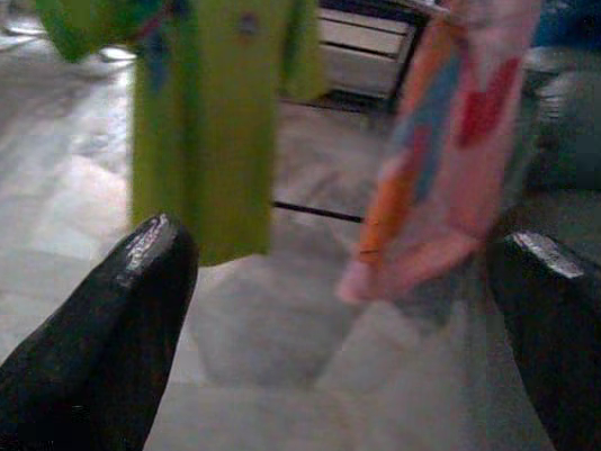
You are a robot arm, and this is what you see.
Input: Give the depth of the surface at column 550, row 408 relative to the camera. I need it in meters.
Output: 0.080 meters
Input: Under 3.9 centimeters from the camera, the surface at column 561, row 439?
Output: no
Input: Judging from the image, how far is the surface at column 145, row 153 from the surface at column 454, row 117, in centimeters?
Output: 40.2 centimeters
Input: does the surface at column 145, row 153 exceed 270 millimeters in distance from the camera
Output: yes
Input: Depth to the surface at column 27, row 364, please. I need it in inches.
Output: 2.4 inches
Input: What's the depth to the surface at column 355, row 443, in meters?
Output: 0.801 meters
